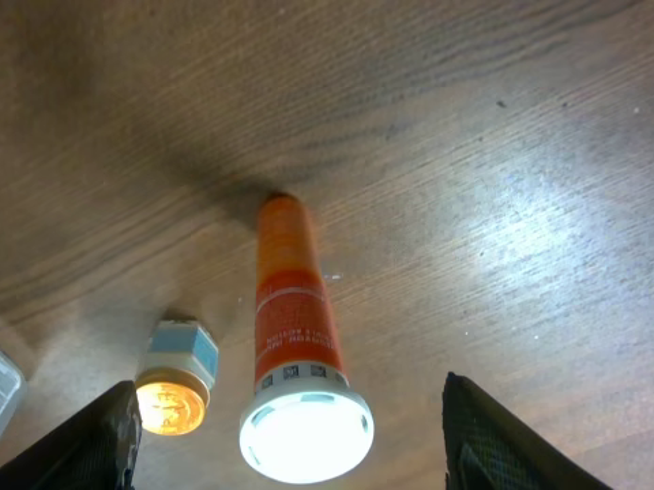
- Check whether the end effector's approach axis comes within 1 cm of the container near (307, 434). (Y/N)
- N
